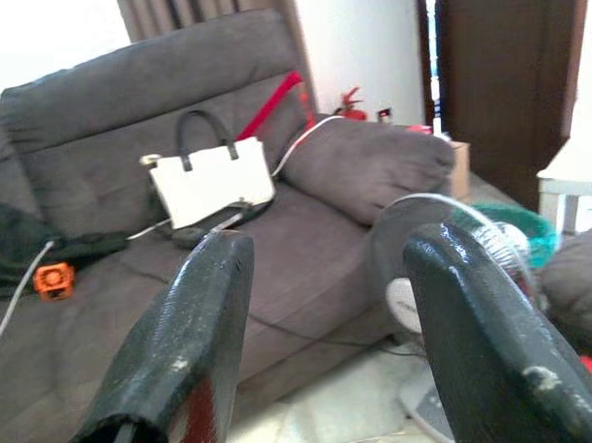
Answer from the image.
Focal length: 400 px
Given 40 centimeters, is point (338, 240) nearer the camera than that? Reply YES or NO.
NO
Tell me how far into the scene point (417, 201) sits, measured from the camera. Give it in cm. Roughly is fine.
68 centimeters, roughly.
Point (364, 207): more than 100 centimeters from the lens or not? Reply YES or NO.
NO
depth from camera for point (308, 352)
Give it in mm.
911 millimeters, roughly.
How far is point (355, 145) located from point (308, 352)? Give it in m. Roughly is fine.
About 0.51 meters.
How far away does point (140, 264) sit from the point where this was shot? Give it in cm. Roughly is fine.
91 centimeters, roughly.
